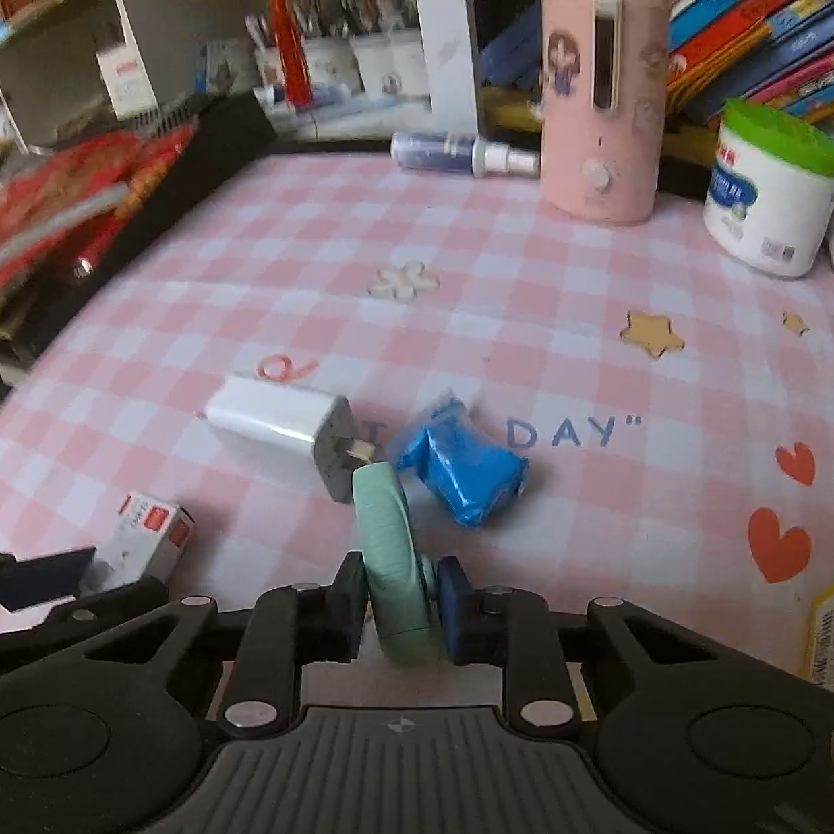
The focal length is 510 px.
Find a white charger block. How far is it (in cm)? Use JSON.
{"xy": [294, 433], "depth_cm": 17.1}
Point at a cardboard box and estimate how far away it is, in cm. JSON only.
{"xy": [152, 534], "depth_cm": 17.9}
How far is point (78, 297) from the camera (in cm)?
32.1
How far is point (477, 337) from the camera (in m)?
0.246
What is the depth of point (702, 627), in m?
0.150
